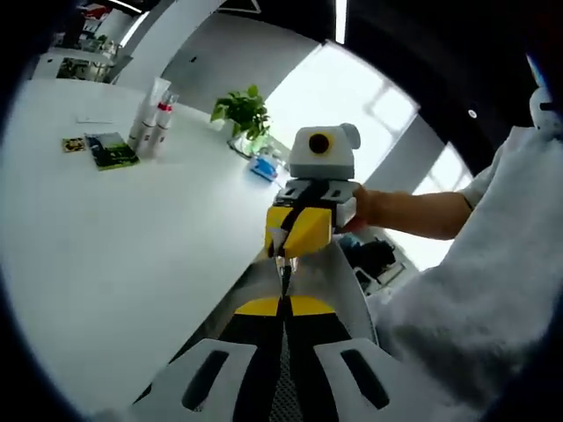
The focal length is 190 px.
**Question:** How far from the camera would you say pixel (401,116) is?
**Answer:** 197.3 cm.

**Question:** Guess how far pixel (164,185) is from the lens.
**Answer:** 32.9 cm.

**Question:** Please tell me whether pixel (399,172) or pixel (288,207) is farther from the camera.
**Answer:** Pixel (399,172).

